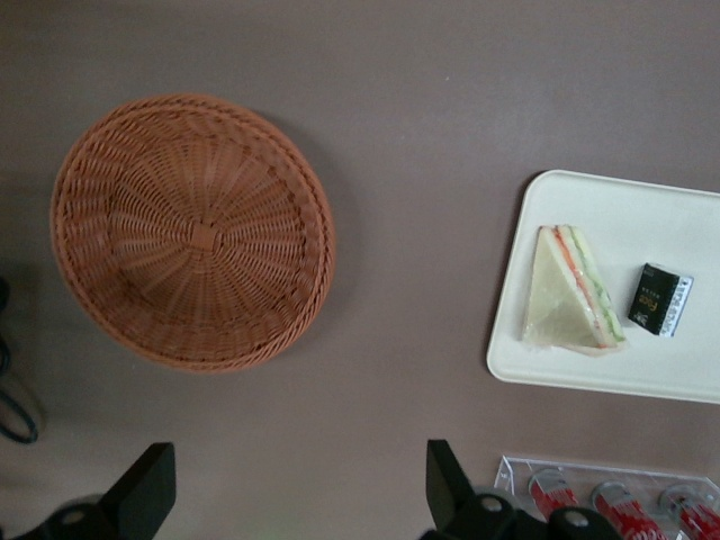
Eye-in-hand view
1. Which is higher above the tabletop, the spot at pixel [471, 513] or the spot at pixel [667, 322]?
The spot at pixel [471, 513].
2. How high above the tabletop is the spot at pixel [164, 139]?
0.7 inches.
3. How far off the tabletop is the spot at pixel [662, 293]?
1.8 inches.
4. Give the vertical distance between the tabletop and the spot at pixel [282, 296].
0.7 inches.
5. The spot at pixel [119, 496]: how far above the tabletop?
16.1 inches.
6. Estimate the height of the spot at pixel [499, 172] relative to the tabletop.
0.0 inches.
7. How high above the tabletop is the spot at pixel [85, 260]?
1.5 inches.
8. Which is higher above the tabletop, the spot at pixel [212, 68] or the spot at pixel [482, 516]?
The spot at pixel [482, 516].
